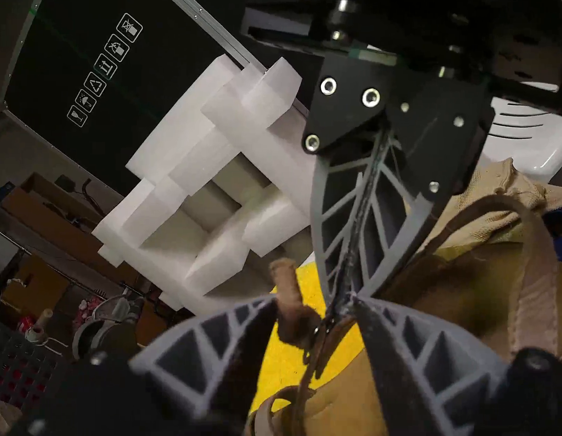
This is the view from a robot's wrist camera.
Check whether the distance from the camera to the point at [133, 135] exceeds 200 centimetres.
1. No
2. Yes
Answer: 1.
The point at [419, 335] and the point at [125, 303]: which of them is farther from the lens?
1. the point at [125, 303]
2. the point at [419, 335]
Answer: 1.
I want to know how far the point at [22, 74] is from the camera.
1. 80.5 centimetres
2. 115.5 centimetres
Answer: 2.
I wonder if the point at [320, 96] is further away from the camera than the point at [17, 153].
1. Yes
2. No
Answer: 2.
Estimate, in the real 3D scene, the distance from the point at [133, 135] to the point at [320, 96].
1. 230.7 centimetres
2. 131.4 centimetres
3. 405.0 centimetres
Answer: 2.
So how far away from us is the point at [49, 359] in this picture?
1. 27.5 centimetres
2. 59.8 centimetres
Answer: 2.
